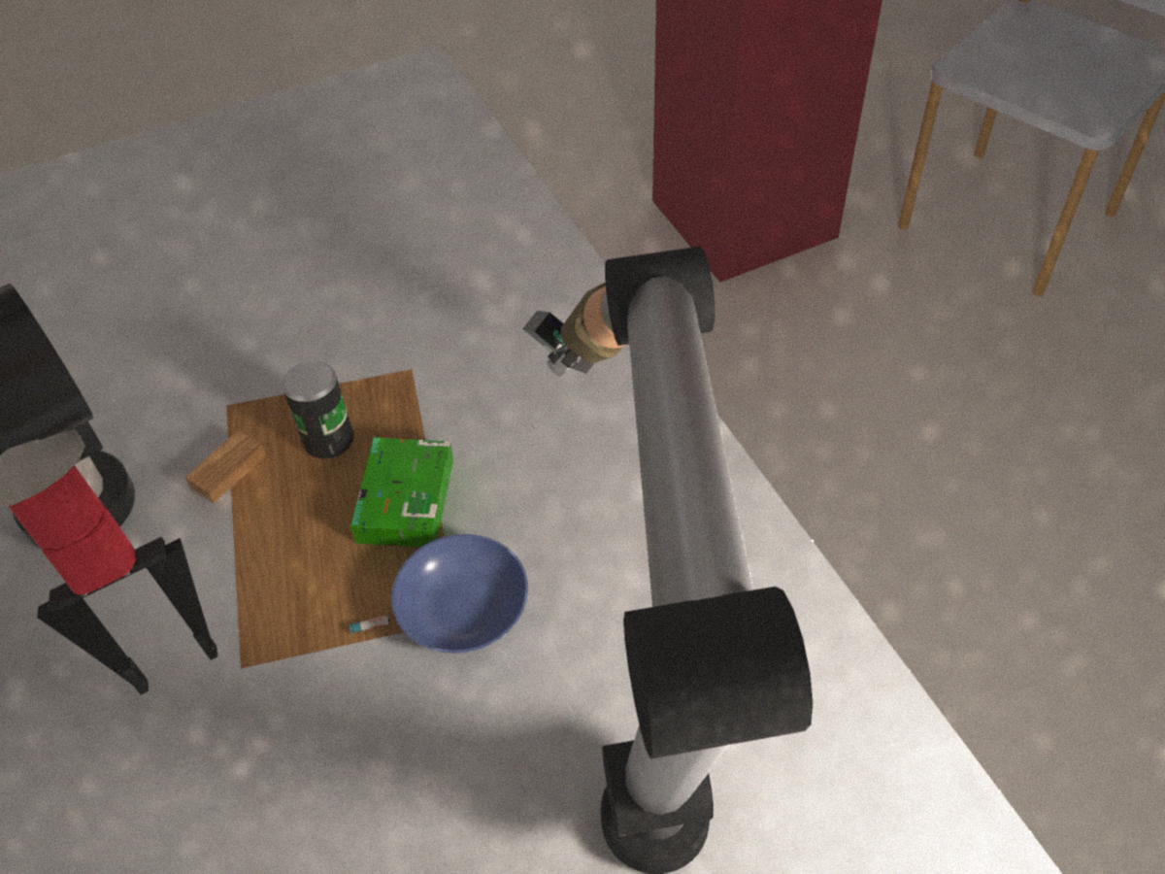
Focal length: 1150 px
the bowl at (459, 593) depth (from camera): 1.34 meters
the can at (318, 409) distance to camera: 1.39 meters
the battery at (369, 623) depth from viewpoint: 1.31 meters
more distant of the block at (225, 466) / point (728, 138): point (728, 138)
greater camera distance (point (379, 328), point (93, 484)): point (379, 328)
the block at (225, 466) ↔ the bowl at (459, 593) distance: 0.35 meters
measured distance the can at (318, 409) to the battery at (369, 623): 0.27 meters
point (379, 328)–point (728, 138) distance: 1.21 meters
